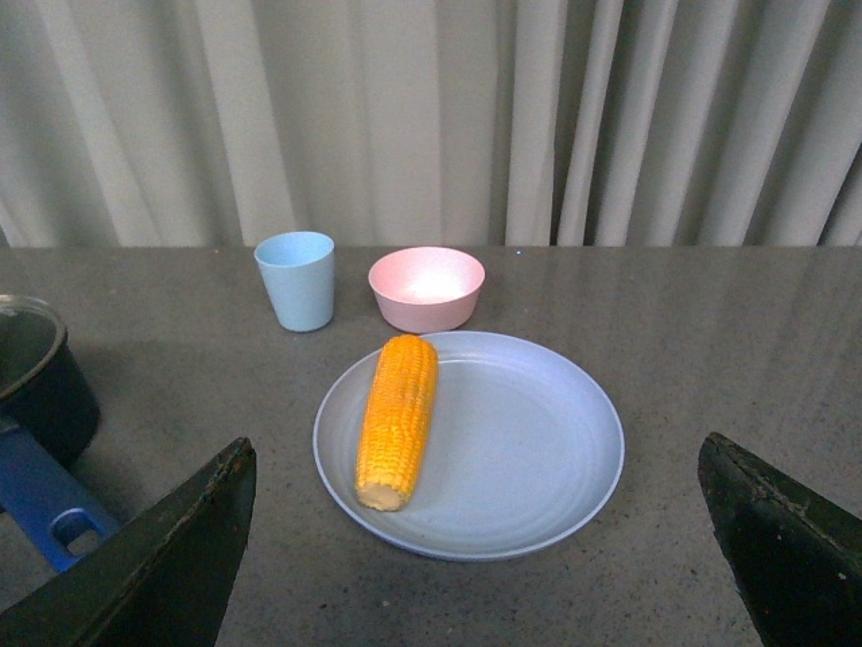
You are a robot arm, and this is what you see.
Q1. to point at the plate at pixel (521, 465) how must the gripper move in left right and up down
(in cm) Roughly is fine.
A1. 6 right; 21 down

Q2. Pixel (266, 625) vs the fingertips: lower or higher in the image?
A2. lower

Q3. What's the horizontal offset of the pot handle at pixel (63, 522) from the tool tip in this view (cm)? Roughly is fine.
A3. 19 left

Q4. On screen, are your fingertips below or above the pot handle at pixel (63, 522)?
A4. above

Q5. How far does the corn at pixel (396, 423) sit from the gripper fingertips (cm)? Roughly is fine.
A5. 28

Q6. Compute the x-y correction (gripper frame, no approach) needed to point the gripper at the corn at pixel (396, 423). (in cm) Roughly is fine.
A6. 3 left; 17 down

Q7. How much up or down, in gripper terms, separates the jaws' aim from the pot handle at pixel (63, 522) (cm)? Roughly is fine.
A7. 14 down

